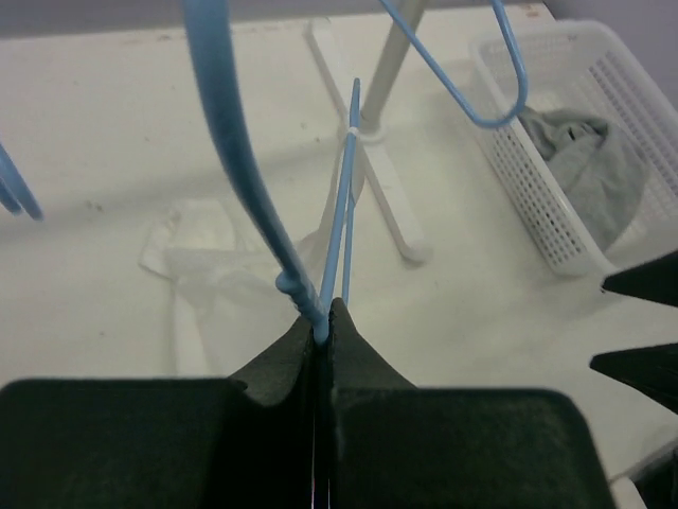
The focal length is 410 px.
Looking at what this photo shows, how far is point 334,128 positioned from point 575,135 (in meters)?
0.321

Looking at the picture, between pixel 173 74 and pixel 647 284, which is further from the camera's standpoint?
pixel 173 74

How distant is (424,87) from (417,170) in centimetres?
14.8

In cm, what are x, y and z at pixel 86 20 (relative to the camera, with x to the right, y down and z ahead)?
(-32.6, -29.8, 51.3)

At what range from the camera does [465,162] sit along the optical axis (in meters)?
0.568

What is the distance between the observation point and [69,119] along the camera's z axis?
455mm

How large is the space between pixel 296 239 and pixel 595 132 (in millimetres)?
419

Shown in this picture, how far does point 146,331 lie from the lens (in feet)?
1.290

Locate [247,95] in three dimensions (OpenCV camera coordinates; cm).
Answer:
(-12.6, -20.6, 52.4)

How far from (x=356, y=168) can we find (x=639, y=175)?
340 millimetres

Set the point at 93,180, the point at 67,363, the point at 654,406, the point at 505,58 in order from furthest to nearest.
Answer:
the point at 505,58 → the point at 654,406 → the point at 93,180 → the point at 67,363

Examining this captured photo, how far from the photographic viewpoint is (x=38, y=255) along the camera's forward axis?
395 mm

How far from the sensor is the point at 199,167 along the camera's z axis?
470 mm

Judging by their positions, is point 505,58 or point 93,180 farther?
point 505,58

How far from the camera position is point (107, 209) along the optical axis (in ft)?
1.403

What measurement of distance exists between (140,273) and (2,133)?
0.708 feet

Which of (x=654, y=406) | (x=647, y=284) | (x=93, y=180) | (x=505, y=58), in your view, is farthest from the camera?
(x=505, y=58)

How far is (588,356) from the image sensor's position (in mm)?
500

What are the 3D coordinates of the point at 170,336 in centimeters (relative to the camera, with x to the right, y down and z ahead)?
(-17.0, 7.6, 39.7)

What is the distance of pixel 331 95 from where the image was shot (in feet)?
1.821

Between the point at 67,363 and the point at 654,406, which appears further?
the point at 654,406

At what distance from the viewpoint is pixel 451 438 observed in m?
0.035

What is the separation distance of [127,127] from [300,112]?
0.673 feet
